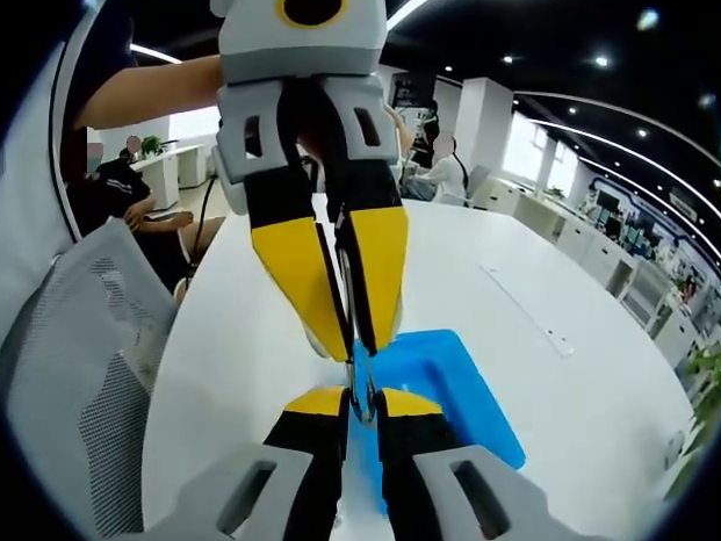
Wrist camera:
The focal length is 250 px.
The distance from the camera to the spot at pixel (548, 193) is 420 centimetres.
The camera depth at the spot at pixel (441, 102) is 376 centimetres.
Comparing how far the spot at pixel (445, 216) and the spot at pixel (426, 374) are from the camera, the nearer is the spot at pixel (426, 374).
Between the spot at pixel (232, 268) and the spot at pixel (192, 173), the greater distance from the camera belongs to the spot at pixel (192, 173).
